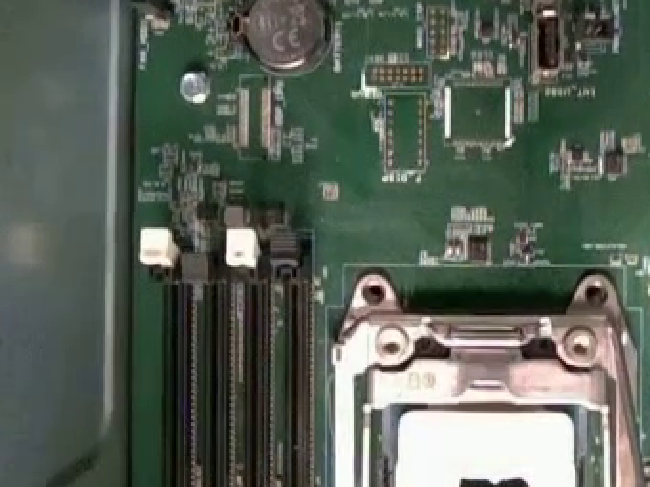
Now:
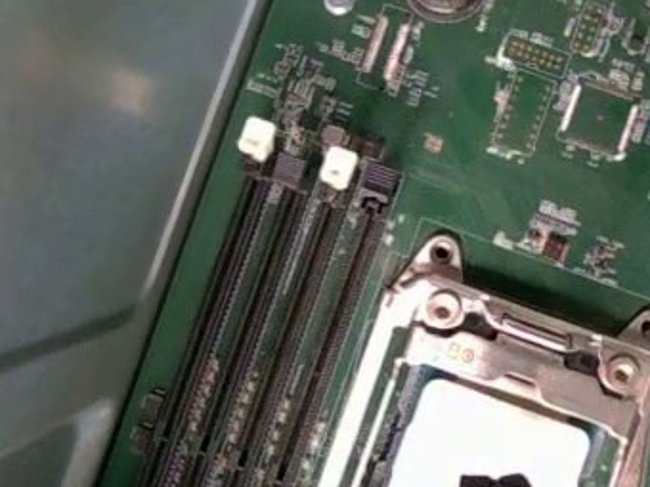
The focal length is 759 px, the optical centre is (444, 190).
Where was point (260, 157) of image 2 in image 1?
[167, 263]
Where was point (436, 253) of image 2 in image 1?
[369, 292]
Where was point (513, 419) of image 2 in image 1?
[492, 425]
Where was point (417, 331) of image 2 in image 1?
[375, 373]
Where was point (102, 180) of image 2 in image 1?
[6, 344]
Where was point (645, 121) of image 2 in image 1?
[521, 100]
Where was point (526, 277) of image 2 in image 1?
[461, 287]
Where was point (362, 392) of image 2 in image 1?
[344, 449]
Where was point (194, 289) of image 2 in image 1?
[154, 407]
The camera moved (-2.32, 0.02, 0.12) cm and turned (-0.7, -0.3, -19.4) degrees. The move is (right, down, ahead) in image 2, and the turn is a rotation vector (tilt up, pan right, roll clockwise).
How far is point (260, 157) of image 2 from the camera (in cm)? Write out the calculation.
Same point in image 1: (167, 263)
Lens distortion: small
With the camera's turn undone = (167, 263) rotated by (0.7, 0.3, 19.4) degrees = (165, 158)
Parallax in x = 165 - 260 = -95 px
Pixels from centre = 165 - 444 = -279 px
Depth = (focal length × move right - pixels from centre × move ahead) / parallax = (759 × (-2.32) - (-279) × 0.12) / (-95) = (-1760.88 - (-33.48)) / (-95) = -1727.4 / (-95) = 18.2 cm
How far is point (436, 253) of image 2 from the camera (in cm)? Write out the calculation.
Same point in image 1: (369, 292)
Lens distortion: small
With the camera's turn undone = (369, 292) rotated by (0.7, 0.3, 19.4) degrees = (345, 253)
Parallax in x = 345 - 436 = -91 px
Pixels from centre = 345 - 444 = -99 px
Depth = (focal length × move right - pixels from centre × move ahead) / parallax = (759 × (-2.32) - (-99) × 0.12) / (-91) = (-1760.88 - (-11.88)) / (-91) = -1749 / (-91) = 19.2 cm
